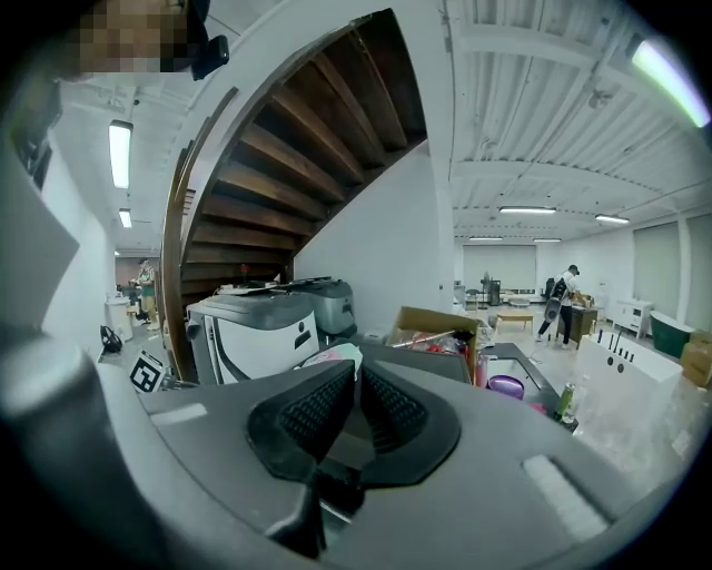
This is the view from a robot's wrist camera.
> How much distance separates the camera from the surface at (290,205)?
About 1.3 metres
> How much distance separates the camera from the surface at (385,294)?
About 1.6 metres
> How much distance separates the camera from the surface at (398,284)?
About 1.5 metres
> How much distance separates the camera from the surface at (450,204)?
About 1.9 metres
> How much distance separates the camera from the surface at (429,189)?
About 1.4 metres
> How much distance separates the camera from the surface at (238,334)?
About 0.6 metres
